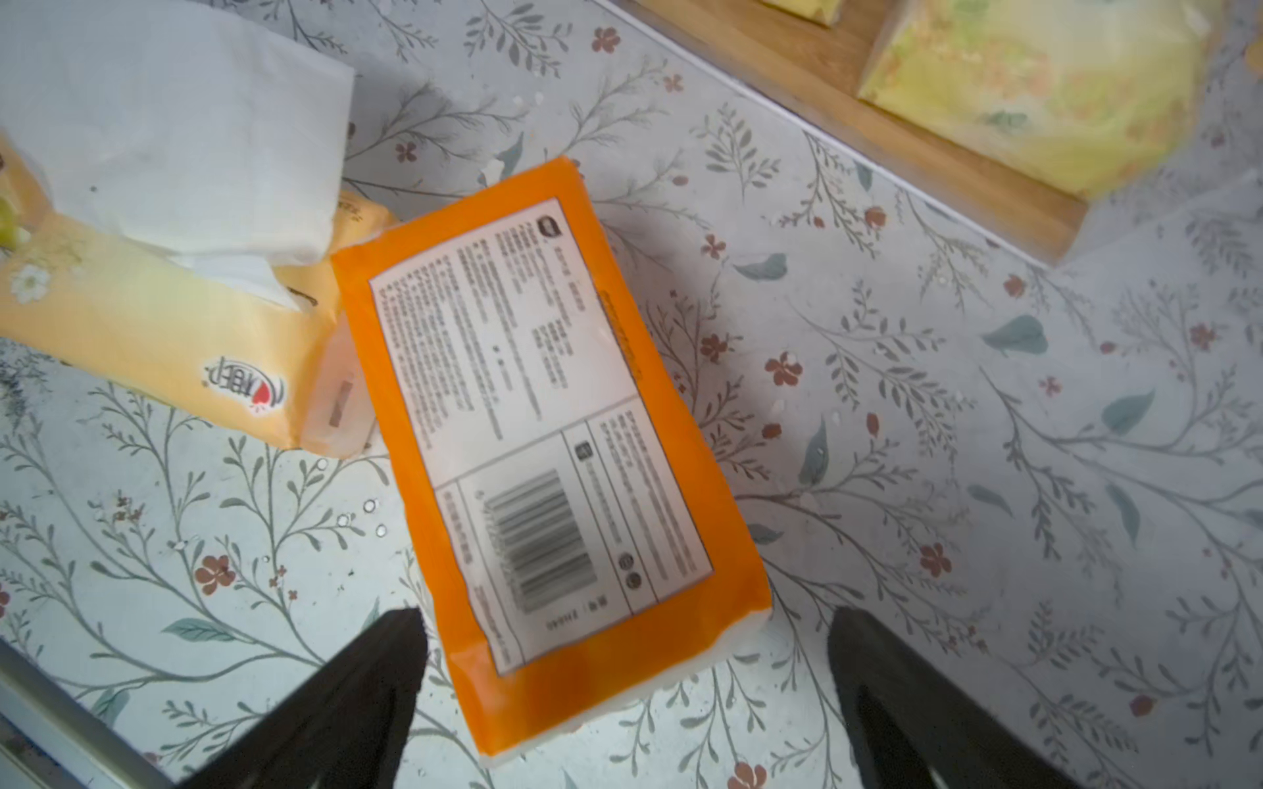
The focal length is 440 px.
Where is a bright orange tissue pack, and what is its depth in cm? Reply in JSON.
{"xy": [589, 557], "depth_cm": 12.9}
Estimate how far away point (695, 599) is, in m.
0.127
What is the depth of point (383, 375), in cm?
14.1
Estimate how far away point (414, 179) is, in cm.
23.2
